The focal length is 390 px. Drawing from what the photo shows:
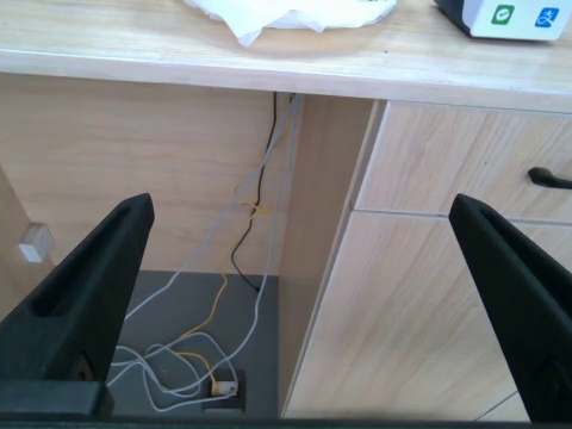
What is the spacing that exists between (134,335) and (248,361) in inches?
13.35

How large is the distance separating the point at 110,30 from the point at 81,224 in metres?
0.925

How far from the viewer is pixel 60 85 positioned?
0.824 meters

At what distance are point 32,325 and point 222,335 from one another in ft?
3.708

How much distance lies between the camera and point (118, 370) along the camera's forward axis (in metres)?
1.064

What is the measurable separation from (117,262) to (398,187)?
0.364 metres

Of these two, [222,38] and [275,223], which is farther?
[275,223]

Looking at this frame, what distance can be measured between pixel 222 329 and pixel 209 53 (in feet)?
3.154

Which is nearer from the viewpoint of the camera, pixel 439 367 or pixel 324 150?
pixel 324 150

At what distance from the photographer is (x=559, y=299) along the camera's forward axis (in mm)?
95

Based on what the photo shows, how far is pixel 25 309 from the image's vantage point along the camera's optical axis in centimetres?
8.0

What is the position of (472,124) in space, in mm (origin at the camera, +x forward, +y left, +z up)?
(362, -167, 81)

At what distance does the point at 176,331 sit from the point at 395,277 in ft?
2.629

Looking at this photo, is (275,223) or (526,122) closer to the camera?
(526,122)

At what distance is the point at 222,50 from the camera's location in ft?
1.101

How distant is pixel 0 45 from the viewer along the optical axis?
12.23 inches

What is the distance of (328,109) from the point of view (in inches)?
21.95

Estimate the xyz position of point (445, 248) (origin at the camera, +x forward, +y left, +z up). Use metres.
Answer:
(0.503, -0.199, -0.043)

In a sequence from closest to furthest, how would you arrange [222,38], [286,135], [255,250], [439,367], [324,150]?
[222,38], [324,150], [439,367], [286,135], [255,250]

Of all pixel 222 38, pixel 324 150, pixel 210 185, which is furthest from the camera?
pixel 210 185

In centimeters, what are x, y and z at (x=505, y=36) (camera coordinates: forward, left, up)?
(39.2, -21.3, 17.3)

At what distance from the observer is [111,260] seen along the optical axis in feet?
0.321

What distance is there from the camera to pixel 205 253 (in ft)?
3.998
